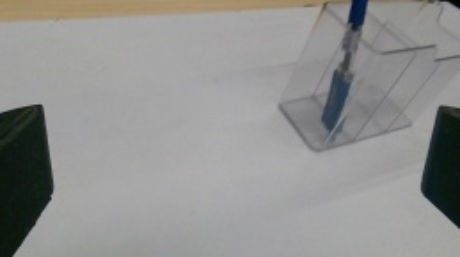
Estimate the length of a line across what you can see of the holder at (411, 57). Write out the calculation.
True span ≈ 14.9 cm
Opposite edges: (287, 88), (459, 39)
Apparent span = √((459 - 287)² + (88 - 39)²) = 179 px
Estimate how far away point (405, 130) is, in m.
0.360
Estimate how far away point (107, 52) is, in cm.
34.9
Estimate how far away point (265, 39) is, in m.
0.419
